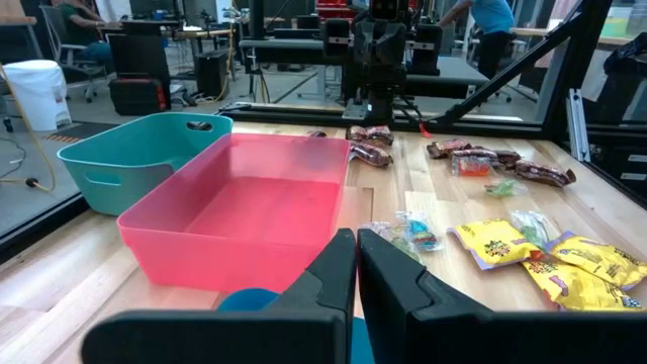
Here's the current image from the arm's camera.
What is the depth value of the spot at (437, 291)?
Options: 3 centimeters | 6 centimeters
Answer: 6 centimeters
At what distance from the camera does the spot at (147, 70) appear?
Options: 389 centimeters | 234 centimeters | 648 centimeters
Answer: 389 centimeters
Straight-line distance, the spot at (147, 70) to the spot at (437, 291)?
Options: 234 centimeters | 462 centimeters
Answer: 462 centimeters
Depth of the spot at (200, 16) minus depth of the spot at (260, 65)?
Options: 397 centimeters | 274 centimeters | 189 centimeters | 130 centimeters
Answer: 274 centimeters
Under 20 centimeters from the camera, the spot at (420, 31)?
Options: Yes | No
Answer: No
